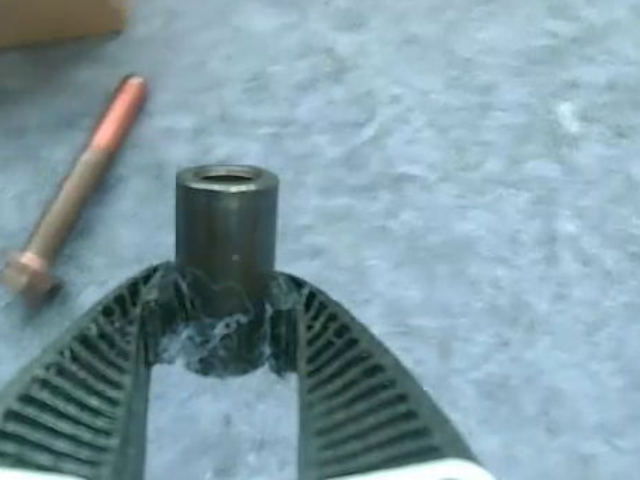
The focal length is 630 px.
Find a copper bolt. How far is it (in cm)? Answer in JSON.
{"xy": [26, 273], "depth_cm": 17.7}
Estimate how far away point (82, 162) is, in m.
0.19
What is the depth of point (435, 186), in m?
0.18
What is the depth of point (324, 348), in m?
0.10
